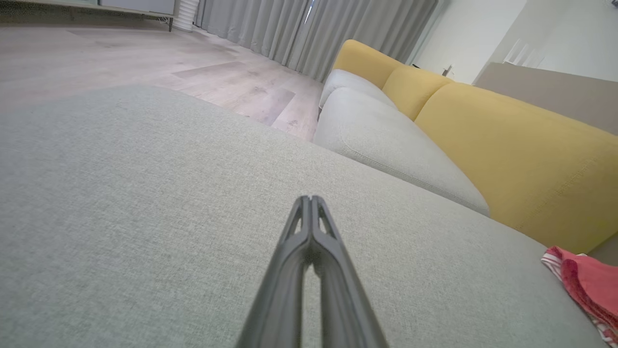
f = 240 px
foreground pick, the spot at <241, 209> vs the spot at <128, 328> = spot at <128, 328>
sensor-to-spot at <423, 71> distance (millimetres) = 1894
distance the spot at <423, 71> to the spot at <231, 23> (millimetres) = 2691
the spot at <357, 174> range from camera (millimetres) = 400
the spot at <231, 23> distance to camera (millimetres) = 3166
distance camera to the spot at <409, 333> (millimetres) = 197
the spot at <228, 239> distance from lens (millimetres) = 200
